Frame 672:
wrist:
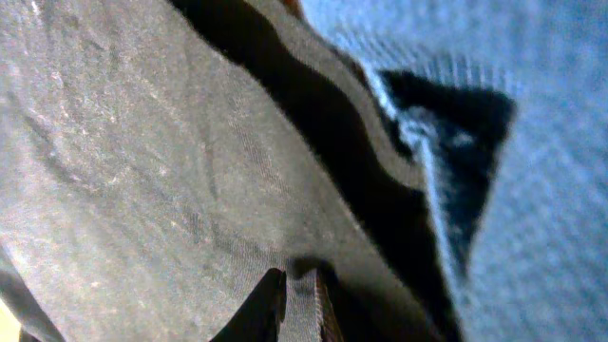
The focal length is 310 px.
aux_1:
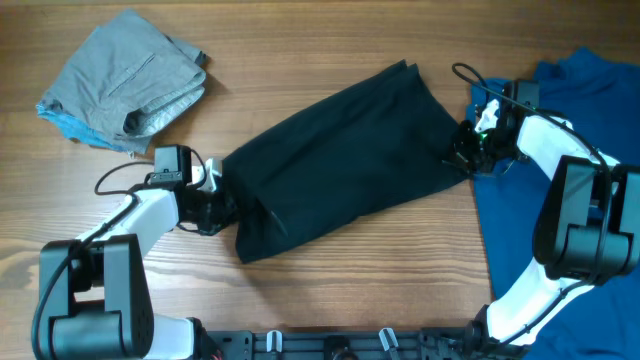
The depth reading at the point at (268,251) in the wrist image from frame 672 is 10.1 cm.
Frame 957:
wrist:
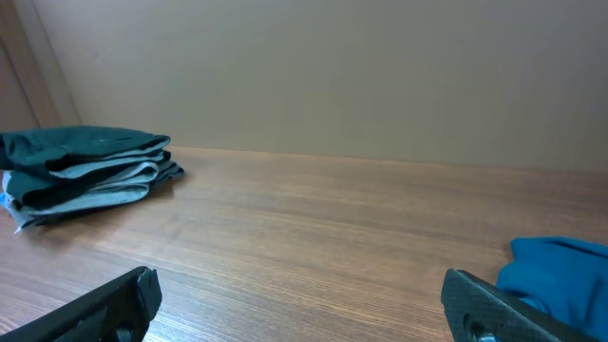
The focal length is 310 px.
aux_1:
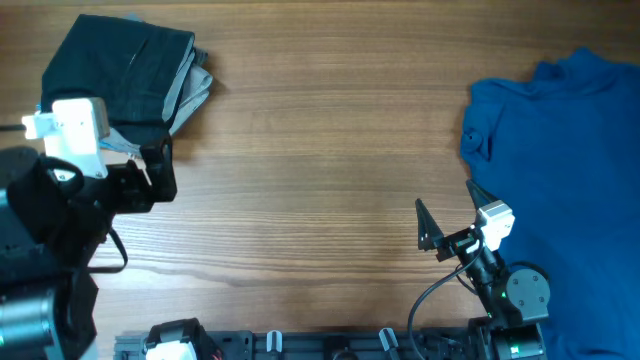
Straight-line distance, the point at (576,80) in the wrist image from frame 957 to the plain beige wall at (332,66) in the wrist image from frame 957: 38.0 cm.
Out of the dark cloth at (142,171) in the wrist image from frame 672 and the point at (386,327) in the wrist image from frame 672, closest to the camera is the point at (386,327) in the wrist image from frame 672.
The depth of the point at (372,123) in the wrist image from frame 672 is 7.2 cm.
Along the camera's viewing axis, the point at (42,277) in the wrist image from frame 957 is 39.5 cm out.
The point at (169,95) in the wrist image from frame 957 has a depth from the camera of 76.6 cm.
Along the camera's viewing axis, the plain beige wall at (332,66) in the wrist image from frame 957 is 58.3 cm out.
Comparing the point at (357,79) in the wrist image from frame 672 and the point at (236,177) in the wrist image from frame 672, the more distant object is the point at (236,177) in the wrist image from frame 672.
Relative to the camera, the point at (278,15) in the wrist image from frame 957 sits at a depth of 57.8 cm.
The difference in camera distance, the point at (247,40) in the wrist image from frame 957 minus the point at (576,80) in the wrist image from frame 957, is 16.8 cm.
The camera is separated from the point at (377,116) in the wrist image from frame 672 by 7.0 cm.
